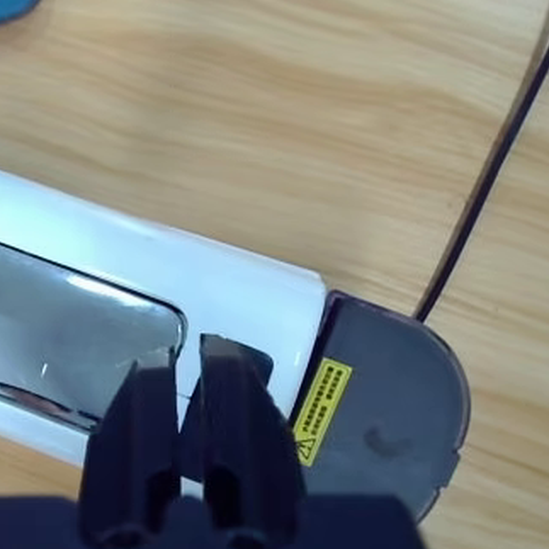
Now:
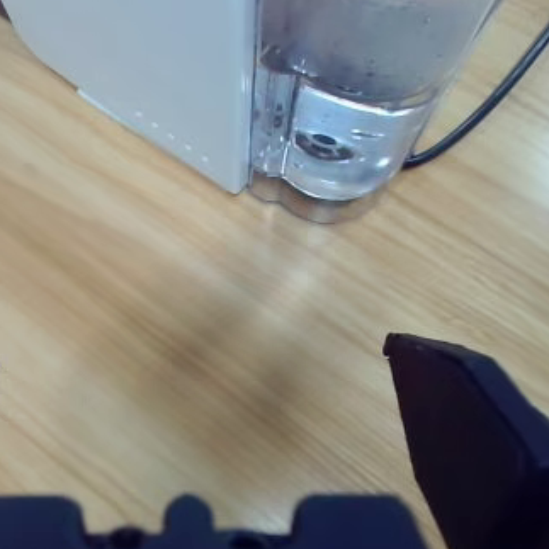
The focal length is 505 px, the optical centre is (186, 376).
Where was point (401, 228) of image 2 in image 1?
hidden
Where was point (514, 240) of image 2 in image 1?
hidden
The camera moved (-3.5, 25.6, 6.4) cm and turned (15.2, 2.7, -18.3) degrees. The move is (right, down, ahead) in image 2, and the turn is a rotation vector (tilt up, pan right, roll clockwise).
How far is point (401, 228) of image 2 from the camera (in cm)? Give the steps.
Same point in image 1: hidden, so can't triangulate
Depth ≈ 28.2 cm
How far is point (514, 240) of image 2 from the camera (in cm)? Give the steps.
Same point in image 1: hidden, so can't triangulate
Depth ≈ 27.5 cm
